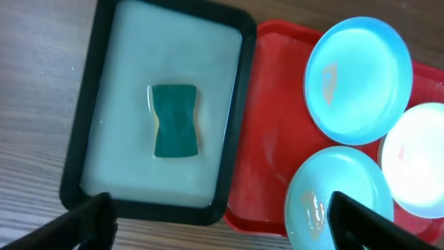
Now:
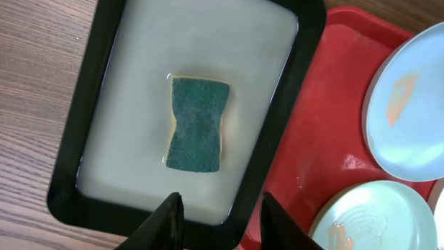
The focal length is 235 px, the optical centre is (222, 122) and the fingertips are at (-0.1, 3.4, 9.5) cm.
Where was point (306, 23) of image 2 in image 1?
[246, 33]
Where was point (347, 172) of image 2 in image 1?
[305, 146]
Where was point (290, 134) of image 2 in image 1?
[251, 120]
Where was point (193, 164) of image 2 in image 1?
[176, 151]
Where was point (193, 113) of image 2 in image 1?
[171, 110]
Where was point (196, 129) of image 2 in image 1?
[174, 123]
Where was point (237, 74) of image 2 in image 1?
[200, 79]
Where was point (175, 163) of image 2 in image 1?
[162, 152]
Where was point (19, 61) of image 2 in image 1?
[27, 91]
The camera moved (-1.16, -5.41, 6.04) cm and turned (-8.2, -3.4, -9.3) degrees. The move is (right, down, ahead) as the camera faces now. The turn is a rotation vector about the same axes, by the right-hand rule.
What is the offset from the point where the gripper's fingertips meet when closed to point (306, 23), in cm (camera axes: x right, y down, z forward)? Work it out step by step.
Match in image 1: (246, 33)
Lens distortion: small
Without the rotation = (246, 33) rotated by (8.2, 3.4, 9.3) degrees = (280, -2)
Disparity in x = 280 − 306 = -26 px
Pixels from centre = 280 − 222 = 58 px
Depth = (focal length × move right − pixels from centre × move ahead) ÷ disparity = (235 × (-1.16) − 58 × 6.04) ÷ (-26) = (-272.6 − 350.32) ÷ (-26) = -622.92 ÷ (-26) = 24.0 cm
Right of the camera ≈ 8.7 cm
Down from the camera ≈ -10.2 cm
Offset = (right, down, depth) − fingertips = (8.7, -10.2, 24.0) − (-0.1, 3.4, 9.5) = (8.8, -13.6, 14.5) cm
Would closing now pinch that exact spot? no
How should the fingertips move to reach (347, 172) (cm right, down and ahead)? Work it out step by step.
Match in image 1: (305, 146)
Lens distortion: small
Without the rotation = (305, 146) rotated by (8.2, 3.4, 9.3) degrees = (318, 127)
Disparity in y = 127 − 172 = -45 px
Pixels from centre = 127 − 122 = 5 px
Depth = (focal length × move down − pixels from centre × move ahead) ÷ disparity = (235 × (-5.41) − 5 × 6.04) ÷ (-45) = (-1271.35 − 30.2) ÷ (-45) = -1301.55 ÷ (-45) = 28.9 cm
Right of the camera ≈ 15.6 cm
Down from the camera ≈ 6.2 cm
Offset = (right, down, depth) − fingertips = (15.6, 6.2, 28.9) − (-0.1, 3.4, 9.5) = (15.7, 2.8, 19.4) cm
Would closing now pinch that exact spot? no
